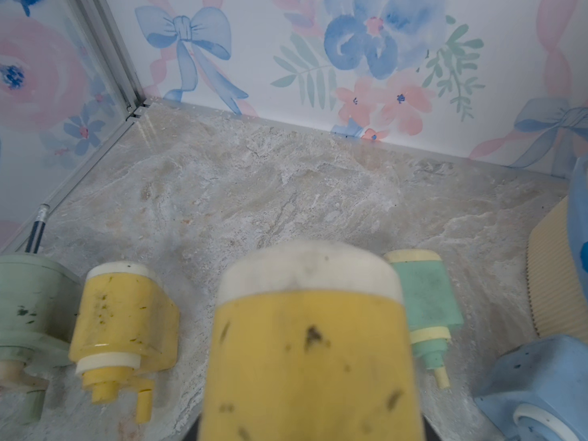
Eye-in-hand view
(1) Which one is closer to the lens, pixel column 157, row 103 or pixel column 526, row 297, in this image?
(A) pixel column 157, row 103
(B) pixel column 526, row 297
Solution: (B)
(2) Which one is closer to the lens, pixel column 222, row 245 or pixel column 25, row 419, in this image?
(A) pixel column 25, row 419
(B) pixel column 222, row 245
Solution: (A)
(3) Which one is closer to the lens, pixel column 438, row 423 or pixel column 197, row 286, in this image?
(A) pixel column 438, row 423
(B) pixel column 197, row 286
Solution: (A)
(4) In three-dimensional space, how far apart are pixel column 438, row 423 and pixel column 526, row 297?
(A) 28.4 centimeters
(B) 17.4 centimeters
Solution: (B)
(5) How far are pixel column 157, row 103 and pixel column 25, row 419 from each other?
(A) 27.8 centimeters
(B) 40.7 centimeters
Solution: (B)
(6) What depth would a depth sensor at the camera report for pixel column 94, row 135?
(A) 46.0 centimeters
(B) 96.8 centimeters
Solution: (A)
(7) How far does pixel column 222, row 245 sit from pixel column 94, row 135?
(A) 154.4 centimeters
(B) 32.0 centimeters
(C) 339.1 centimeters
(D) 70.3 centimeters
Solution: (B)
